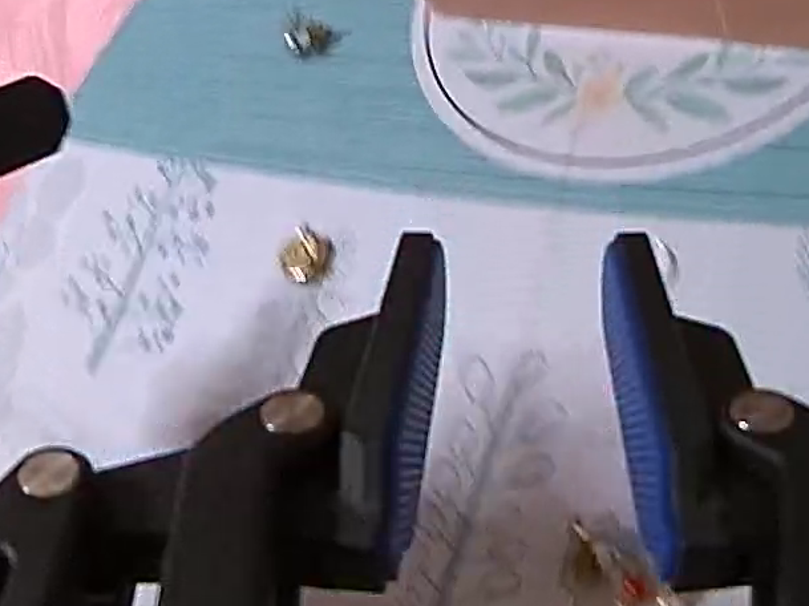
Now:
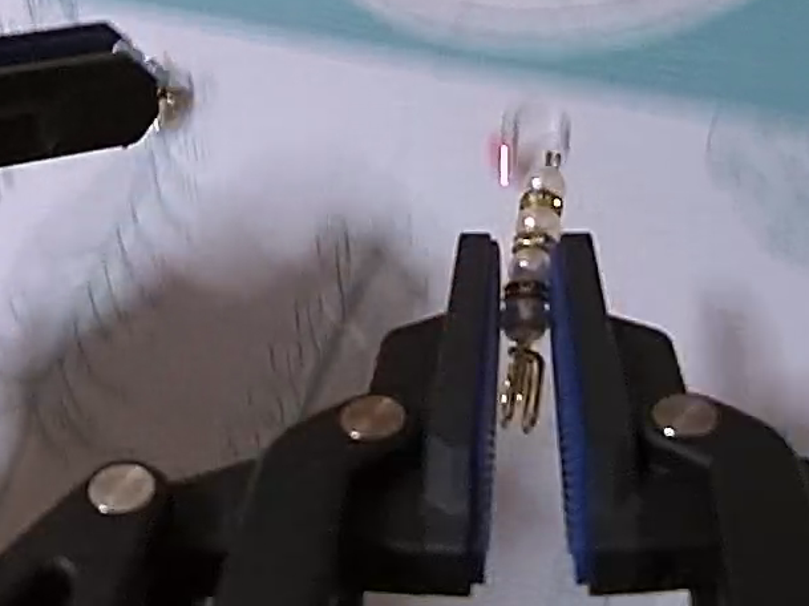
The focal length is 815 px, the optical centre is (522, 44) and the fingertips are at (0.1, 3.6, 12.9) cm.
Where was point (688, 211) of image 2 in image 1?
[783, 315]
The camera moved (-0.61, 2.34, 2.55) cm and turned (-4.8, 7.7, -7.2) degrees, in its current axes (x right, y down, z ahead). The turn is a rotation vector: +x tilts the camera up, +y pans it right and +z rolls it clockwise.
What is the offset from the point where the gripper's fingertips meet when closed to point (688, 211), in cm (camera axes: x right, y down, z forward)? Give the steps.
Same point in image 1: (783, 315)
Lens distortion: too large to triangulate
Depth by eye ~ 19.6 cm
Right of the camera = (x - centre x) * depth / focal length = (688 - 522) * 19.6 / 815 = 4.0 cm
Down from the camera = (y - centre y) * depth / focal length = (211 - 44) * 19.6 / 815 = 4.0 cm
Offset = (right, down, depth) - fingertips = (4.0, 4.0, 19.6) - (0.1, 3.6, 12.9) = (3.9, 0.4, 6.7) cm
If I closed now, would that point be between the fingertips? no
